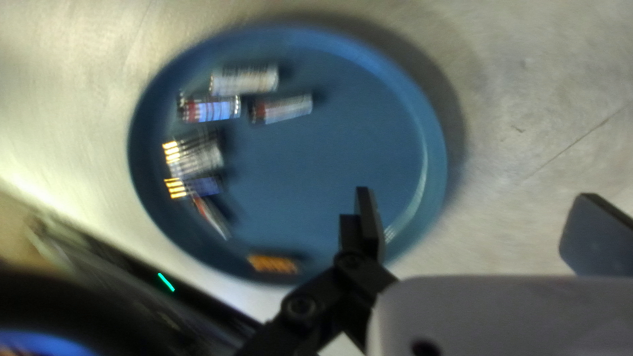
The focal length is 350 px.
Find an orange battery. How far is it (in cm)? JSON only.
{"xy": [274, 263], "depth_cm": 33.6}
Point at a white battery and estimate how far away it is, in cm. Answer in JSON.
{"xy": [244, 81], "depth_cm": 24.0}
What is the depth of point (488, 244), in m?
0.33
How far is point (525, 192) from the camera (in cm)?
29.3
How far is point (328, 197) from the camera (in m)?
0.30
